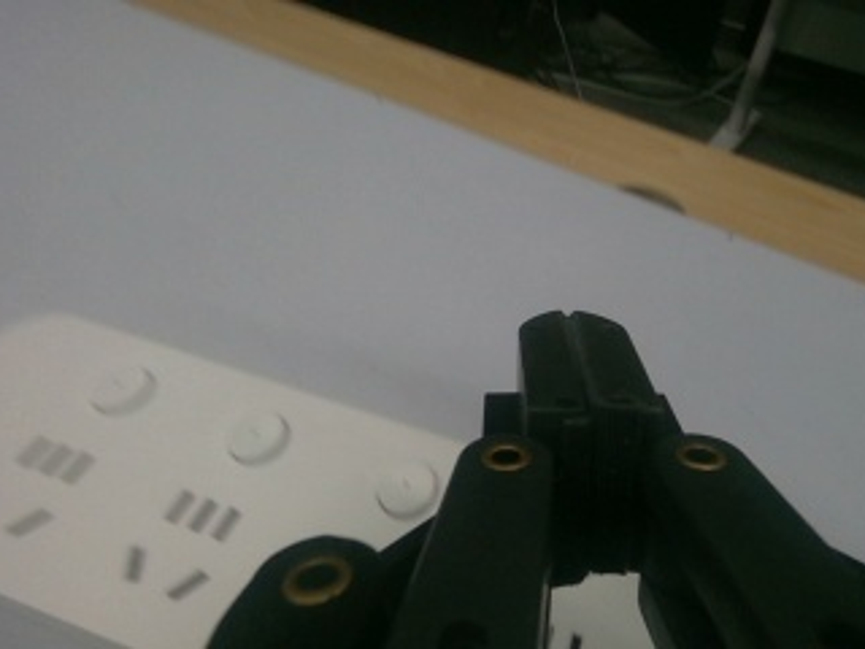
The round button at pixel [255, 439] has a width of 0.5 inches.
